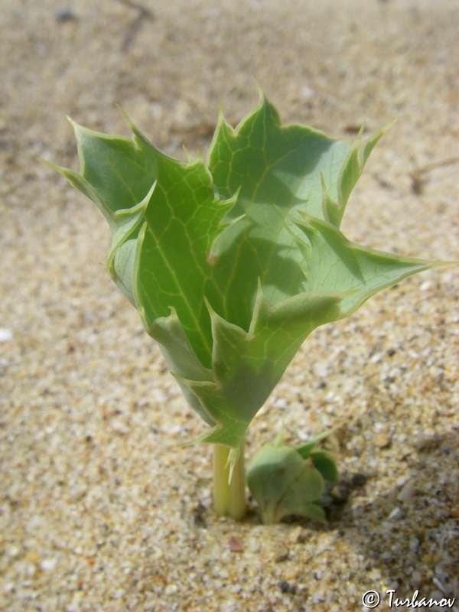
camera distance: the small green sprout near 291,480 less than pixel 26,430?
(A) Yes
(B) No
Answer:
A
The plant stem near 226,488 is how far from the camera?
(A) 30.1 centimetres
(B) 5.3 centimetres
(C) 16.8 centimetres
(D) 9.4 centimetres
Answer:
C
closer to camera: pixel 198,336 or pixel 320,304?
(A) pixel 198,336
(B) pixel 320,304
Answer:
B
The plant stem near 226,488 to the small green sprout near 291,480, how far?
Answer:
1.3 centimetres
